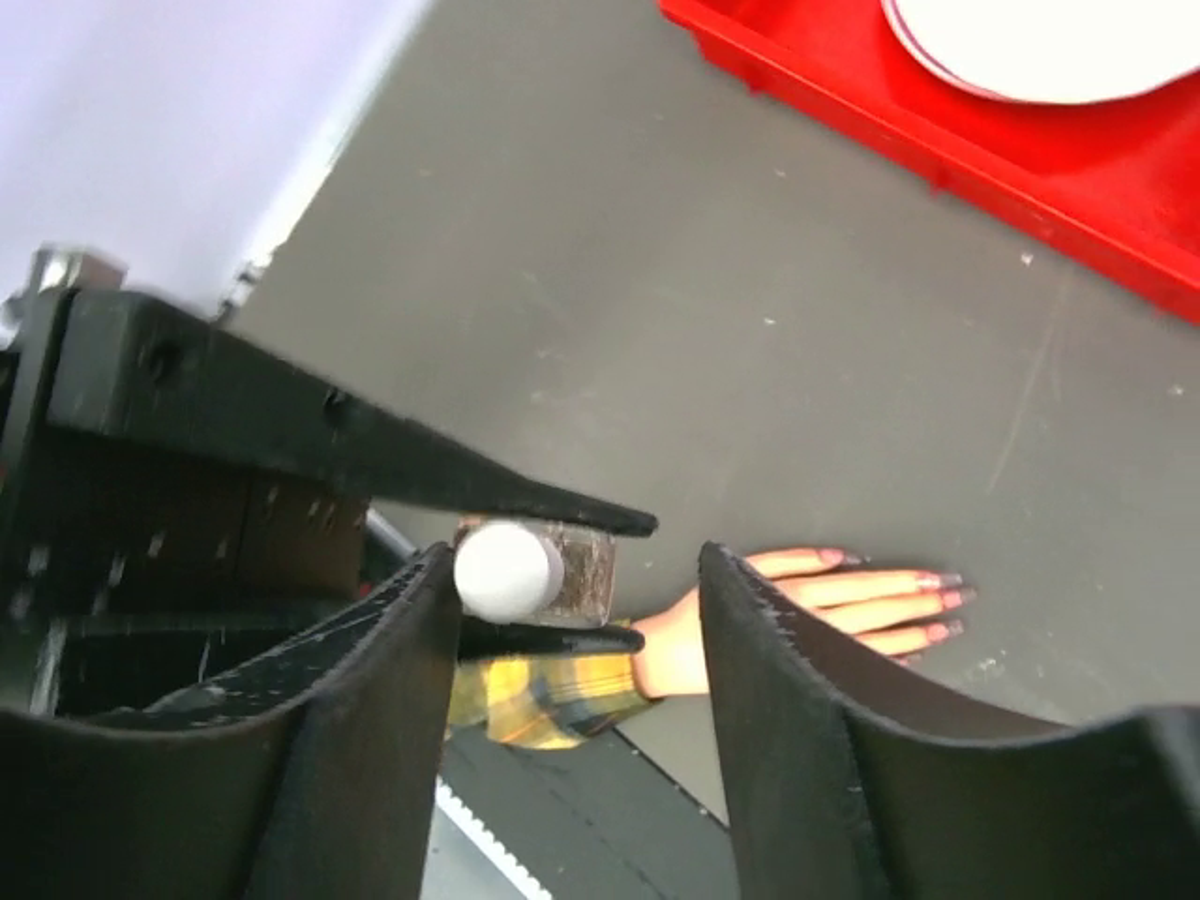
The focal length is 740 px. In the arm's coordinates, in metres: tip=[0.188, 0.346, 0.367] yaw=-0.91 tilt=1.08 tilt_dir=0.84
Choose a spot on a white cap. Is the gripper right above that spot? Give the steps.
White cap: pixel (507, 567)
Spot straight below the gripper: (581, 555)
Error right in the image ≈ -0.002 m
Error up in the image ≈ -0.004 m
Image right, in the arm's axes = (cos(yaw), sin(yaw)) = (cos(-0.91), sin(-0.91)) = (0.614, -0.790)
Image up, in the arm's axes = (-sin(yaw), cos(yaw)) = (0.790, 0.614)
Move = error right * image right + error up * image up = -0.002 * (0.614, -0.790) + (-0.004) * (0.790, 0.614) = (-0.004, -0.001) m
Goal = tip + move = (0.188, 0.346) + (-0.004, -0.001) = (0.184, 0.345) m
Length of the move = sqrt((-0.004)^2 + (-0.001)^2) = 0.004 m
Lined up (within 0.02 m)? 0.004 < 0.02, so yes
